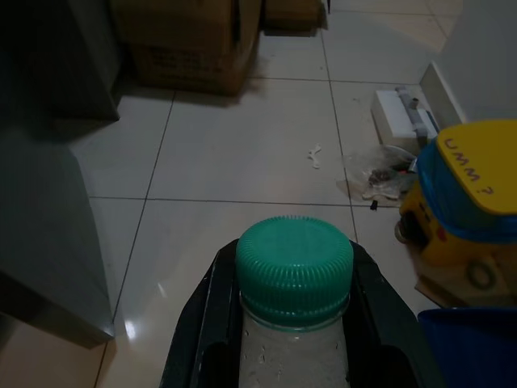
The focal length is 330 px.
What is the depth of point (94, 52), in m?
0.898
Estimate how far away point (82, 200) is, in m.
0.831
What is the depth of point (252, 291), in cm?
7.0
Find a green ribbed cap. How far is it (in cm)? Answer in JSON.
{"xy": [295, 260], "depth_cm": 6.7}
